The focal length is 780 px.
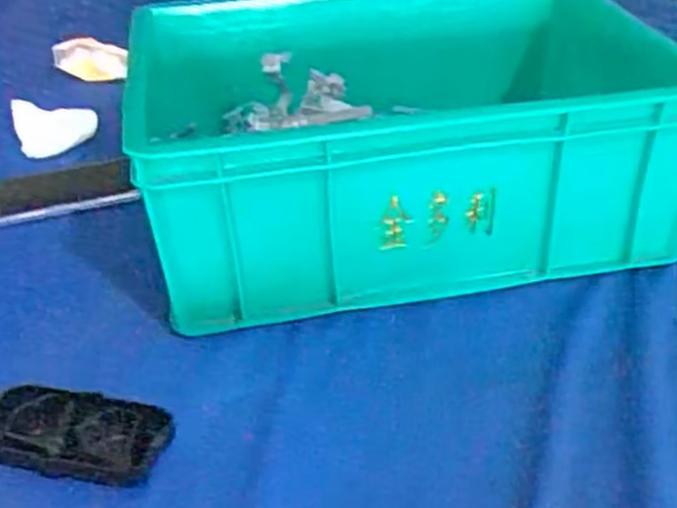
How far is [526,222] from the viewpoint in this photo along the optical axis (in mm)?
566

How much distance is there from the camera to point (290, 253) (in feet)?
1.794

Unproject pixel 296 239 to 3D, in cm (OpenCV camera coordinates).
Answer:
(-2.8, -0.9, 54.1)

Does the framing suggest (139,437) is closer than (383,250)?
Yes

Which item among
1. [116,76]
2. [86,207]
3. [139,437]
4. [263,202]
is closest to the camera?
[139,437]

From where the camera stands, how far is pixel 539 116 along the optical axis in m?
0.509

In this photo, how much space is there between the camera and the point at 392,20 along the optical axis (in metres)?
0.768

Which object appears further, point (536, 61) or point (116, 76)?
point (116, 76)

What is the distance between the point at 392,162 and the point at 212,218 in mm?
123

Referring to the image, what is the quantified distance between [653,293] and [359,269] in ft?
0.726

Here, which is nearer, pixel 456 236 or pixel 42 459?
pixel 42 459

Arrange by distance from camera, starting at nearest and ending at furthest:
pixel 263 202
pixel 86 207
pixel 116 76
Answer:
pixel 263 202
pixel 86 207
pixel 116 76

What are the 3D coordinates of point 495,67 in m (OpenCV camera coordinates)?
(0.156, -0.183, 0.787)

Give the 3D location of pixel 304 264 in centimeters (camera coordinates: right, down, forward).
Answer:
(-2.3, 0.8, 55.2)

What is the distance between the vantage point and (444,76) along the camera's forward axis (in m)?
0.796

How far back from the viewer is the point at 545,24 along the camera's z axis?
0.774m

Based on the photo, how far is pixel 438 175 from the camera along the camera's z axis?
528mm

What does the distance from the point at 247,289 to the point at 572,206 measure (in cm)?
24.1

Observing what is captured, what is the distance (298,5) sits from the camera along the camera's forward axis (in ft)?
2.435

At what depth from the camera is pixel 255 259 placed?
0.544 m

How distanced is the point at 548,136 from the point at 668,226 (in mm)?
139

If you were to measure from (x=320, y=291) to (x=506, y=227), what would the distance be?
0.468 ft

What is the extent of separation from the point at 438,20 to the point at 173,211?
38.6 cm
